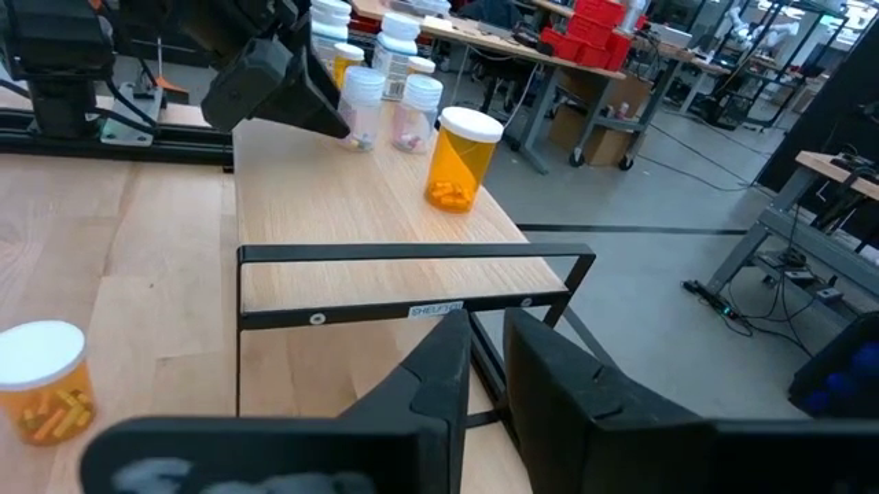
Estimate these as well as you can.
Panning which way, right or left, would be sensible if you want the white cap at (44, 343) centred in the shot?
left

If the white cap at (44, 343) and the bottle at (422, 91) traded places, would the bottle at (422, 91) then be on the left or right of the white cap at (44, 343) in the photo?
left

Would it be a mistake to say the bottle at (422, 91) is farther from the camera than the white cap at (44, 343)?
no

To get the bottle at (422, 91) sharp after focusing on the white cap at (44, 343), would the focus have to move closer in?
no

